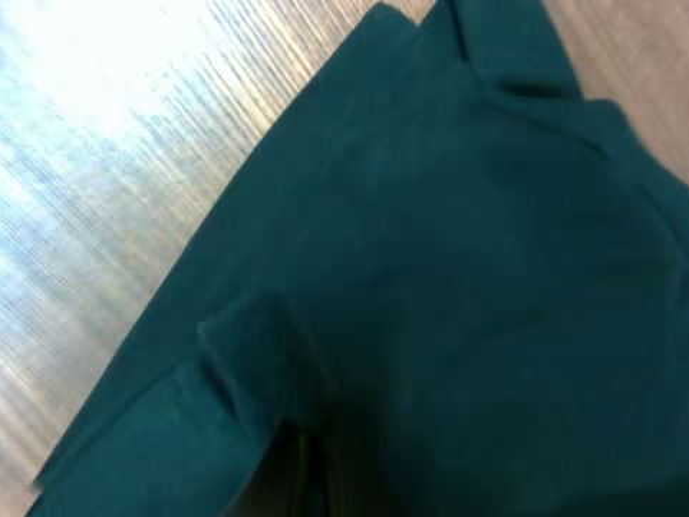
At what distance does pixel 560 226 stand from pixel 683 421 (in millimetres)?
128

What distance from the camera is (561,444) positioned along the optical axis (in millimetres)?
227

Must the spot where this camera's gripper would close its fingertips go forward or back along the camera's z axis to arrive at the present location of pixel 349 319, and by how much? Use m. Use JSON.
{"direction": "forward", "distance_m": 0.096}

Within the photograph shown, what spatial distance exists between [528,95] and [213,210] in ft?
0.457

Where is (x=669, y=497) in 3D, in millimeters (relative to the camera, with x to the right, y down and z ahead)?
(165, 122, 243)

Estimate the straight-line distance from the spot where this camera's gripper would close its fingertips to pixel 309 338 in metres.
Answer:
0.093

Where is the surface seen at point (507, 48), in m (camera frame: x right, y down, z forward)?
(0.067, -0.087, 0.194)

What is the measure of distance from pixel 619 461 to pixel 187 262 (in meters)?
0.228

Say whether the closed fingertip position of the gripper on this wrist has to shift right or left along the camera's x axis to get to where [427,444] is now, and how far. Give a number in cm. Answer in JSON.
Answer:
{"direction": "right", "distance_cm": 4.2}

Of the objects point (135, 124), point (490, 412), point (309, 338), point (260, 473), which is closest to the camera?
point (260, 473)

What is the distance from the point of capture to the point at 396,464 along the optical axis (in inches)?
8.09

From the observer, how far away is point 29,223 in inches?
6.26

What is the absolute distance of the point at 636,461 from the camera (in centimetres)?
23.8

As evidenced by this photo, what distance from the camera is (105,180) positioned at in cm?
16.5

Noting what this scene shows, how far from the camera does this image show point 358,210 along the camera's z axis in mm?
186

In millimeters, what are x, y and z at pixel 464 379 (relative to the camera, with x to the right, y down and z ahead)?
(53, 54, 210)

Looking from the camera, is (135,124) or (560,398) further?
(560,398)

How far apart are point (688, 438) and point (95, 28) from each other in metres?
0.326

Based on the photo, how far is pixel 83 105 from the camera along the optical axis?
6.32 inches

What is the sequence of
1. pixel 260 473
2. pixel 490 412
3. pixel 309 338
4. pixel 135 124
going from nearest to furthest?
pixel 260 473
pixel 135 124
pixel 309 338
pixel 490 412

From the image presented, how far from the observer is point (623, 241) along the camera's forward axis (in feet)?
0.715

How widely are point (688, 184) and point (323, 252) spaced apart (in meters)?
0.191

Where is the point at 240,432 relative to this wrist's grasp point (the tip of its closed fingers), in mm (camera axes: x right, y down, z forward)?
(-33, 30, 74)

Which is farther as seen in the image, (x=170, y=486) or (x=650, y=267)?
(x=650, y=267)

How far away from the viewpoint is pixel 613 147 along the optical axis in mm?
213

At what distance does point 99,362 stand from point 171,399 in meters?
0.031

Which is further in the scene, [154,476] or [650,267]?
[650,267]
